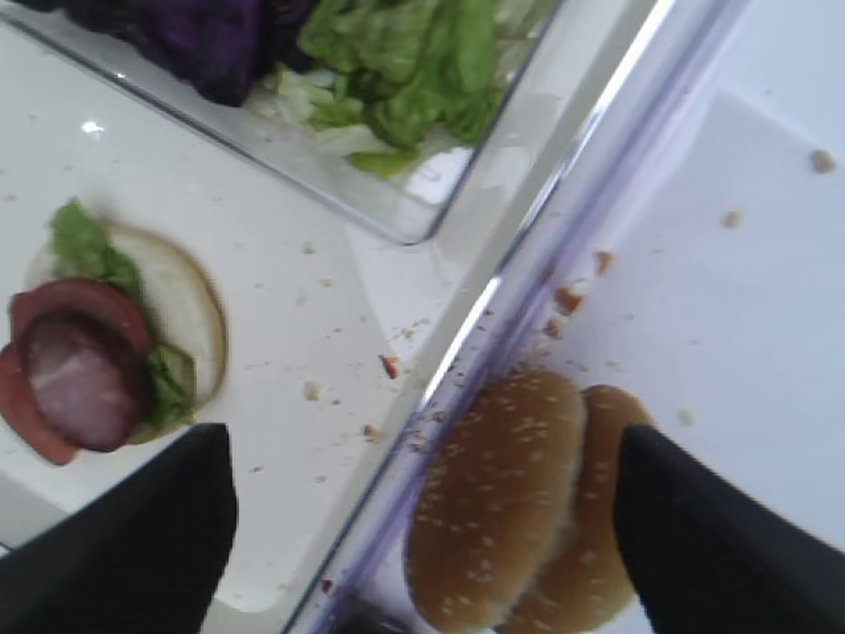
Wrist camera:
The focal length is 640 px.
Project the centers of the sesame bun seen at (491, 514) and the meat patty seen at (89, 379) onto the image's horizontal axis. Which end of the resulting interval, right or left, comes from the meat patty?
left
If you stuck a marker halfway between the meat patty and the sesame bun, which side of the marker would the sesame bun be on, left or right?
right
